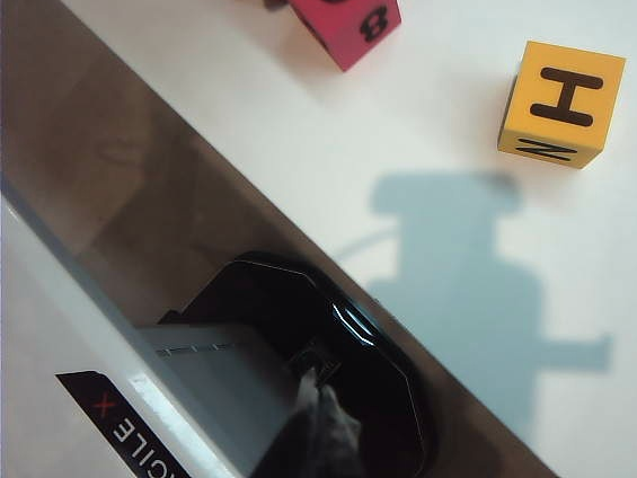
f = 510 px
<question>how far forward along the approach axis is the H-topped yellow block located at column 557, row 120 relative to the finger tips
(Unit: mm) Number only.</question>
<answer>185</answer>
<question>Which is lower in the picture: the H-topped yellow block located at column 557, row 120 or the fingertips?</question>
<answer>the fingertips</answer>
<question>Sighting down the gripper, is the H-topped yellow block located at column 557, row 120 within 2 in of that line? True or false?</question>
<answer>false</answer>
